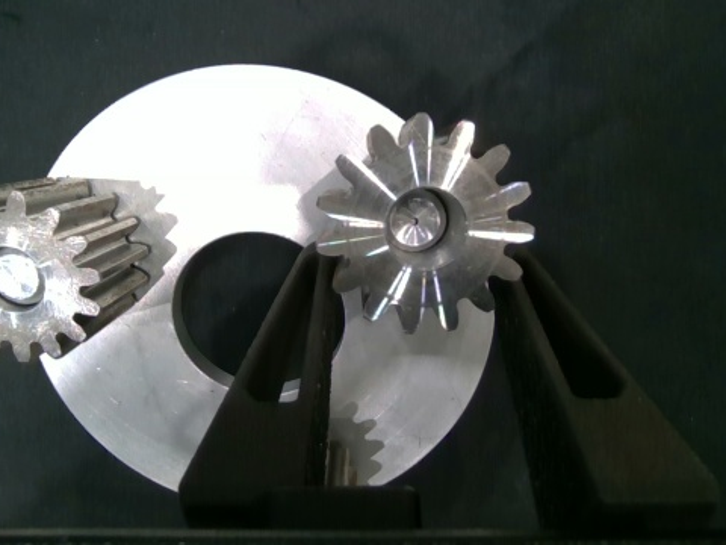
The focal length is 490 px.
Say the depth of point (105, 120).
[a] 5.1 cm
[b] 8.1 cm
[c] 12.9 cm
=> [c]
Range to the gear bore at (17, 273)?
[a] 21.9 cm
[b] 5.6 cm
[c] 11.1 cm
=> [c]
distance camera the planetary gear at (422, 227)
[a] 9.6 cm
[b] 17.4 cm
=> [a]
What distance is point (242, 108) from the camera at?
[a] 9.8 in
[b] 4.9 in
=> [b]
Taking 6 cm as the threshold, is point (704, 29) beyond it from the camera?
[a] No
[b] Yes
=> [b]
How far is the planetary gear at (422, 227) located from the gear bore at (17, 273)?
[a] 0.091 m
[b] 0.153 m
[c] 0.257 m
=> [a]
